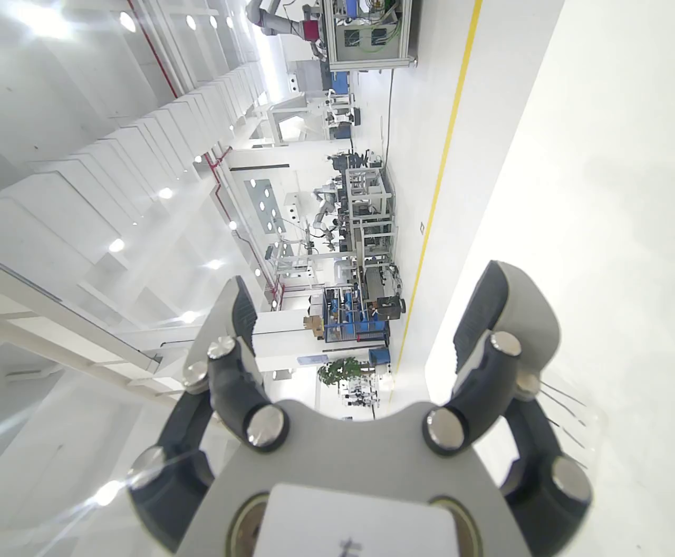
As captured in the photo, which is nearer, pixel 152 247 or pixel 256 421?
pixel 256 421

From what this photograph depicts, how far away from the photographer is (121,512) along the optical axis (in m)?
2.929

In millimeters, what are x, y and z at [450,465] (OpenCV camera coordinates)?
(20, 43, 49)

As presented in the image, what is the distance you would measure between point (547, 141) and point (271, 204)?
5996 mm

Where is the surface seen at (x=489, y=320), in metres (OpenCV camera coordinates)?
(0.045, 0.021, 0.080)

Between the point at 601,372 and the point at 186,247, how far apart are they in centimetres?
499.9

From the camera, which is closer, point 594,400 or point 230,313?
point 230,313

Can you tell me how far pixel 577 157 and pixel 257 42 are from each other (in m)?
6.822

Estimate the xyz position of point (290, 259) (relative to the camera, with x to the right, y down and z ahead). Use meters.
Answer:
(-1.606, -0.019, 5.611)

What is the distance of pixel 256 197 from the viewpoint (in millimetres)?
5551

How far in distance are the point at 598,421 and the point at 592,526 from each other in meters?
0.139

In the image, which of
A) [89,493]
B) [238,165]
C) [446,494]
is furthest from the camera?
[238,165]

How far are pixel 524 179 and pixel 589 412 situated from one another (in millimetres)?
241

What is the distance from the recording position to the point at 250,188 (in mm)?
5466

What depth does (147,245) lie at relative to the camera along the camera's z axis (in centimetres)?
329.7

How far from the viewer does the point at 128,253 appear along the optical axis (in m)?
3.114

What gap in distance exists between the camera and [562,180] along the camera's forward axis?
21.0 centimetres

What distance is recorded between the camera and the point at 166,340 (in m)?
3.381

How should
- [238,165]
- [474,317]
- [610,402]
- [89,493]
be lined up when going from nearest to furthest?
[474,317]
[610,402]
[89,493]
[238,165]

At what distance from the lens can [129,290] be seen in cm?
299.2

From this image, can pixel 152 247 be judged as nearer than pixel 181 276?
Yes

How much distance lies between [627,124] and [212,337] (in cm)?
27.0

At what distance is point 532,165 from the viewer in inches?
9.44
